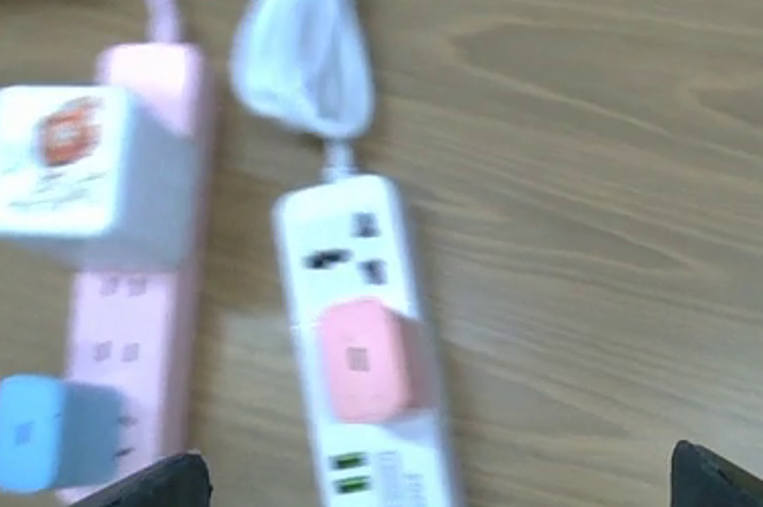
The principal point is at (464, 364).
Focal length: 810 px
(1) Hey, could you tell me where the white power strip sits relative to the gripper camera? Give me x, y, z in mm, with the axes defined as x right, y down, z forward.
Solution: -30, 42, 308
